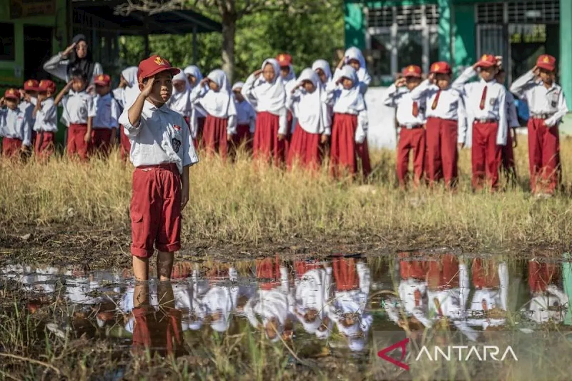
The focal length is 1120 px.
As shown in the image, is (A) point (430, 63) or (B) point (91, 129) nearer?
(B) point (91, 129)

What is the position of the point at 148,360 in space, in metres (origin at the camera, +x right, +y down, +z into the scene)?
(-0.63, 0.78, 5.12)

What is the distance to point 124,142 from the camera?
15.6 m

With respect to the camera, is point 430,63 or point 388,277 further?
point 430,63

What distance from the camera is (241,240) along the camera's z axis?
965 centimetres

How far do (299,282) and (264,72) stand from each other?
28.8 ft

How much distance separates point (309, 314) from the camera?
20.9ft

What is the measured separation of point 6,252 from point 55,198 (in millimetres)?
2338

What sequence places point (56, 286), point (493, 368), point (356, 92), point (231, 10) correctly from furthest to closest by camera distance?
point (231, 10)
point (356, 92)
point (56, 286)
point (493, 368)

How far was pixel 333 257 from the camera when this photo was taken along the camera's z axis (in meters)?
8.97

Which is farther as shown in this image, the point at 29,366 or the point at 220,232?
the point at 220,232

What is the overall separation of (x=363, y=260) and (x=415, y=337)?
10.5 feet

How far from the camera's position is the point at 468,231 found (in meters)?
9.89

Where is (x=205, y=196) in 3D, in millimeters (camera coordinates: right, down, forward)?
(-815, 64, 11414)

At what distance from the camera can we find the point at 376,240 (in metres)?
9.83

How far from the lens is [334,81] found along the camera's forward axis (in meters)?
14.8

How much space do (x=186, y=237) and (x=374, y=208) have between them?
2168 millimetres

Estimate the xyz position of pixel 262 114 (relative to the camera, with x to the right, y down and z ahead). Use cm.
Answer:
(-35, -112, 1641)

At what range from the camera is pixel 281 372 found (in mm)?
4840

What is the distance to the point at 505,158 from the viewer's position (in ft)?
45.3

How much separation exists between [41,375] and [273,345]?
1.06 meters

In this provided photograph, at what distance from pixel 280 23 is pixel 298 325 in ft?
92.3

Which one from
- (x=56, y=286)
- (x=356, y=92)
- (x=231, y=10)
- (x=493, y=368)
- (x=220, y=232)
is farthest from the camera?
(x=231, y=10)
